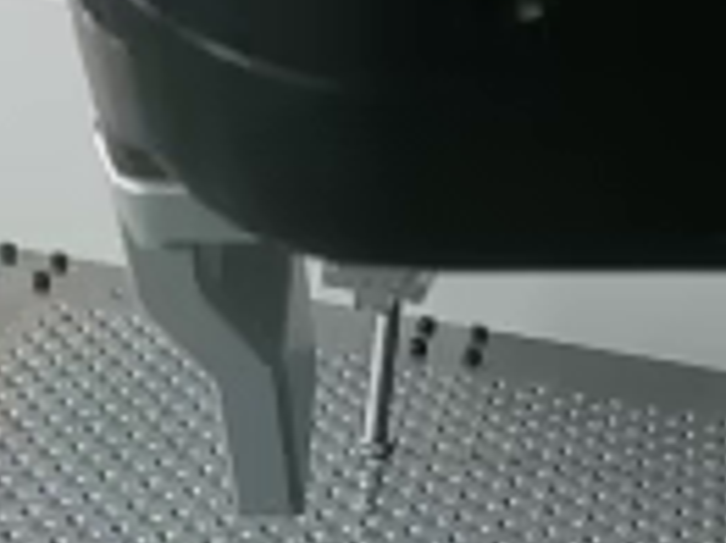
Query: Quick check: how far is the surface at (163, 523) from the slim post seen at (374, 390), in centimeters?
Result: 12.2
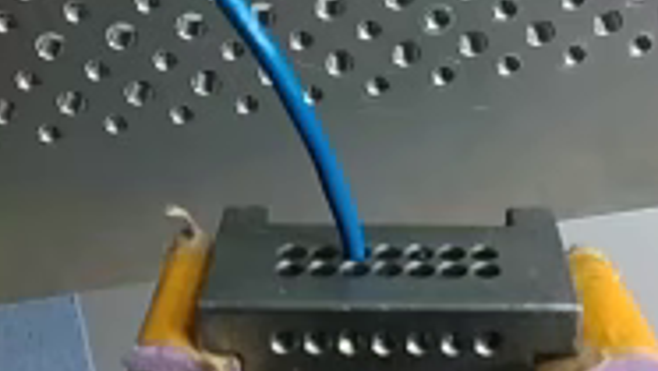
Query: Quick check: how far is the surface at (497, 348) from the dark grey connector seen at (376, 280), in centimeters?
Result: 1.4
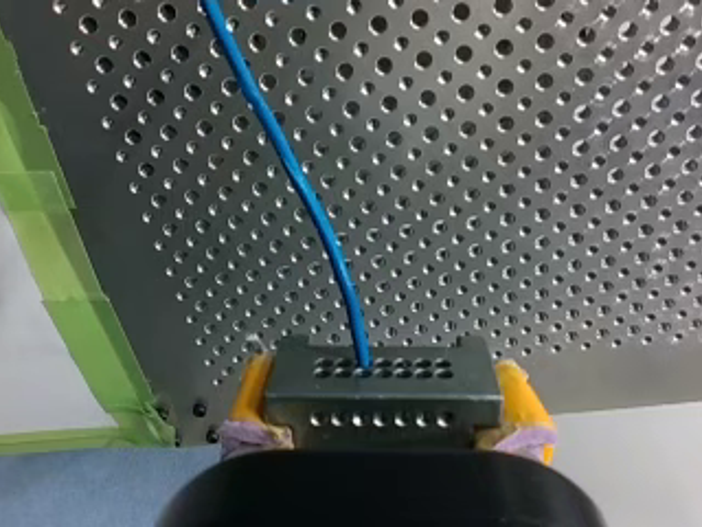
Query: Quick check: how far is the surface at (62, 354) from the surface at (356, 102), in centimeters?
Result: 26.9
